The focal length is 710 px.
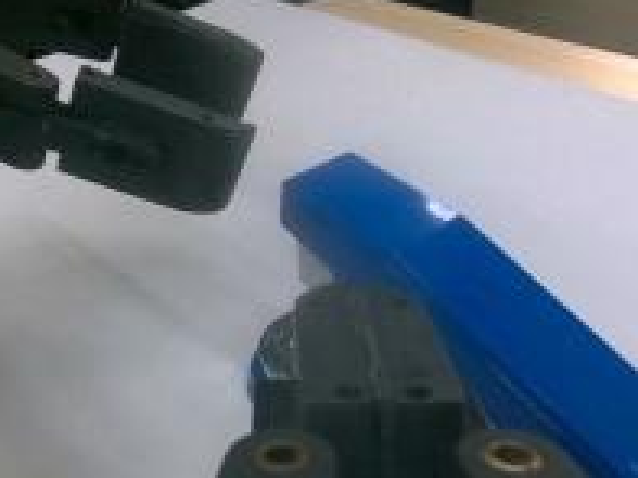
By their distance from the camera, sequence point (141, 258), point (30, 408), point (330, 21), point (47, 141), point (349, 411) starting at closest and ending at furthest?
point (349, 411) → point (47, 141) → point (30, 408) → point (141, 258) → point (330, 21)

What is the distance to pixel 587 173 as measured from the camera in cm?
28.2

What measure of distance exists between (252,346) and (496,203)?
11.3 centimetres

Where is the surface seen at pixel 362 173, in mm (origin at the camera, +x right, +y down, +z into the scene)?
(10, -15, 174)

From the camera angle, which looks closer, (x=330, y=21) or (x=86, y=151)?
(x=86, y=151)

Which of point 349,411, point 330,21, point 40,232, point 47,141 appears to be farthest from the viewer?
point 330,21

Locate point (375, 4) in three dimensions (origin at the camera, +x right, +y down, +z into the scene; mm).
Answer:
(42, -176, 552)

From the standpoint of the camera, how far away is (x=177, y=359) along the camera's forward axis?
211 millimetres

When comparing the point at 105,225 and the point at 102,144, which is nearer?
the point at 102,144

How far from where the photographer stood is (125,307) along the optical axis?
23.4cm

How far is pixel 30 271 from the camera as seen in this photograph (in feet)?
0.840

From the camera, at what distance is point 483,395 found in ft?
0.464

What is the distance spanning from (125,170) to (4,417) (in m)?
0.090

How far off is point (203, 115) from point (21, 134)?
3.8cm

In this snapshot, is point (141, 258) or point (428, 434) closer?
point (428, 434)

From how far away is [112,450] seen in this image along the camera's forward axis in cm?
18.3

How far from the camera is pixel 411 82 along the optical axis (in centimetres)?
37.0

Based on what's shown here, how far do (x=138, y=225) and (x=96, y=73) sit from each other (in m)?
0.131

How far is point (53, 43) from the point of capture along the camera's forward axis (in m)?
0.199

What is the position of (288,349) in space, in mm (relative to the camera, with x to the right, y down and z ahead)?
(-8, 29, 186)

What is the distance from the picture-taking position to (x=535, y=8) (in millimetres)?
1512

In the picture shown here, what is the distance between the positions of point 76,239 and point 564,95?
0.751 ft

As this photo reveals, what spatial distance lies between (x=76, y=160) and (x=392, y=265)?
0.073m
